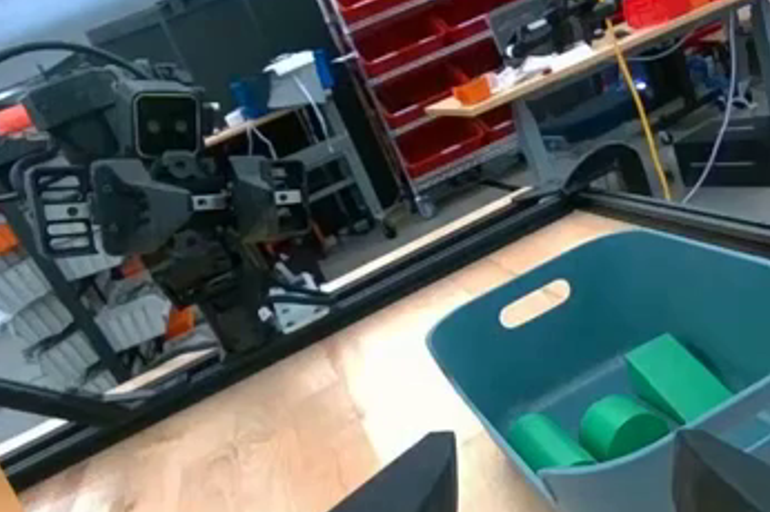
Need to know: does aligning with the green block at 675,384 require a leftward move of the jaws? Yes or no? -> No
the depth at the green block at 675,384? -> 37.3 cm
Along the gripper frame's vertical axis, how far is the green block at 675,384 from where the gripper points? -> Down by 10.0 cm
